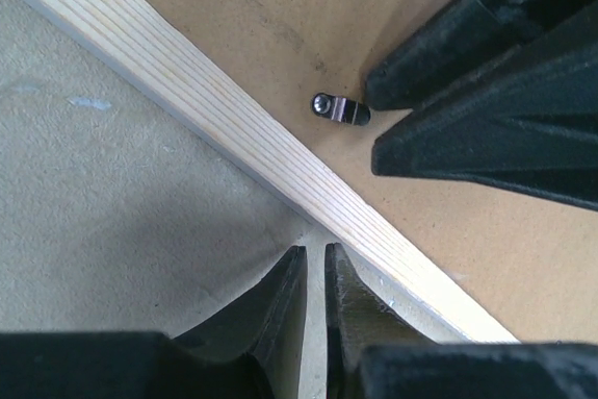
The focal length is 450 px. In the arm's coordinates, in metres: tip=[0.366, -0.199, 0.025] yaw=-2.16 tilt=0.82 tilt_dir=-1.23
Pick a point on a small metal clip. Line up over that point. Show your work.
Small metal clip: at (341, 109)
Where the gripper would land: (300, 242)
Gap right in the picture ~ 0.008 m
Gap up in the picture ~ 0.046 m
Picture right, in the arm's axes = (cos(yaw), sin(yaw)) = (cos(-2.16), sin(-2.16)) = (-0.556, -0.831)
Picture up, in the arm's axes = (-sin(yaw), cos(yaw)) = (0.831, -0.556)
Move = gap right * picture right + gap up * picture up = 0.008 * (-0.556, -0.831) + 0.046 * (0.831, -0.556) = (0.034, -0.032) m
Goal = tip + move = (0.366, -0.199) + (0.034, -0.032) = (0.400, -0.231) m
Distance to move = sqrt(0.034**2 + (-0.032)**2) = 0.047 m
Already lined up (within 0.02 m)? 0.047 >= 0.02, so no
